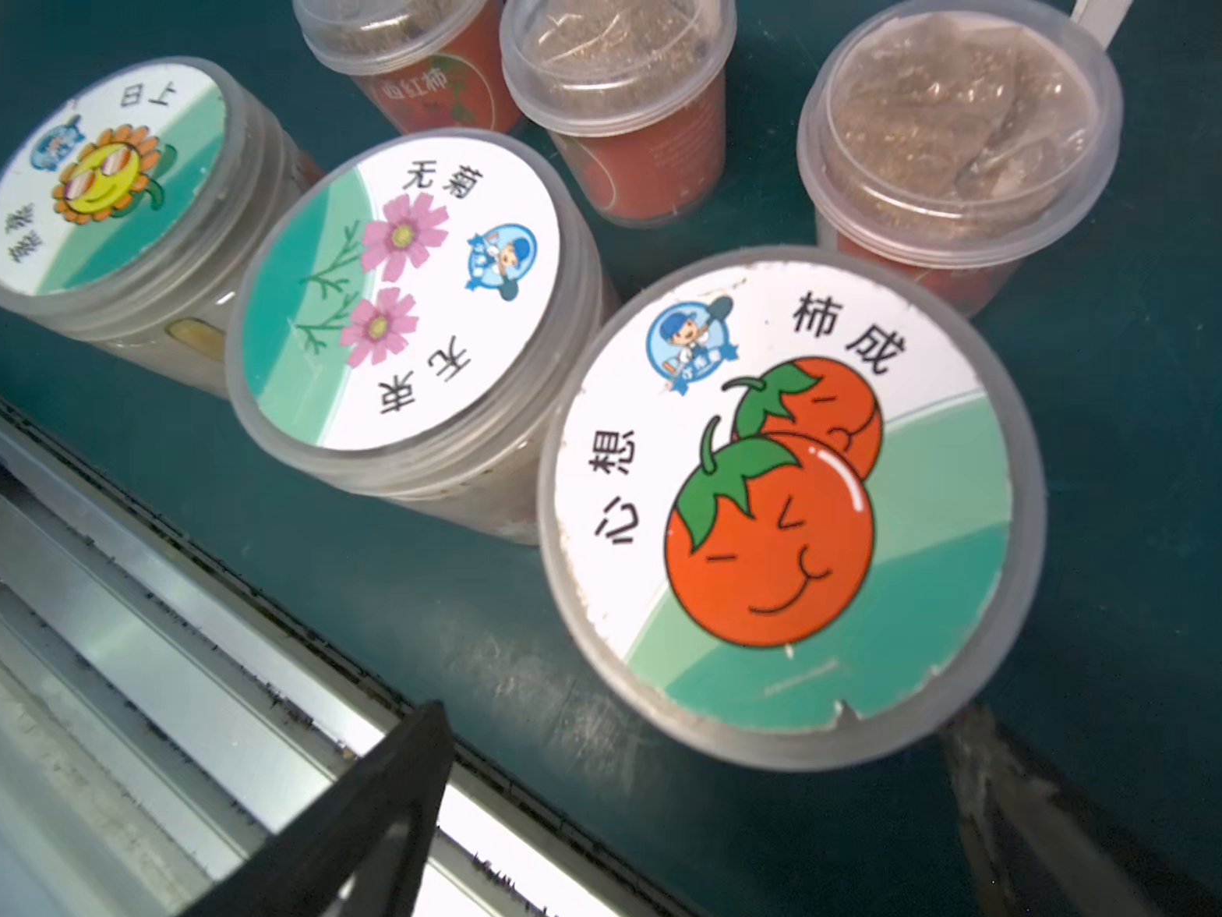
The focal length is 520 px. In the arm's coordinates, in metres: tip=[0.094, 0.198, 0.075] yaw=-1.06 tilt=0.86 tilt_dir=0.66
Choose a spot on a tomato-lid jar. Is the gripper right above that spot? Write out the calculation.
Tomato-lid jar: at (792, 503)
Going straight down, the gripper lands at: (692, 743)
Error right in the picture ≈ 0.020 m
Error up in the picture ≈ 0.036 m
Picture right, in the arm's axes = (cos(yaw), sin(yaw)) = (cos(-1.06), sin(-1.06)) = (0.489, -0.872)
Picture up, in the arm's axes = (-sin(yaw), cos(yaw)) = (0.872, 0.489)
Move = error right × picture right + error up × picture up = 0.020 × (0.489, -0.872) + 0.036 × (0.872, 0.489) = (0.041, 0.000) m
Target = tip + move = (0.094, 0.198) + (0.041, 0.000) = (0.135, 0.198) m
Length of the move = √(0.041² + 0.000²) = 0.041 m
Lined up (within 0.02 m)? 0.041 ≥ 0.02, so no
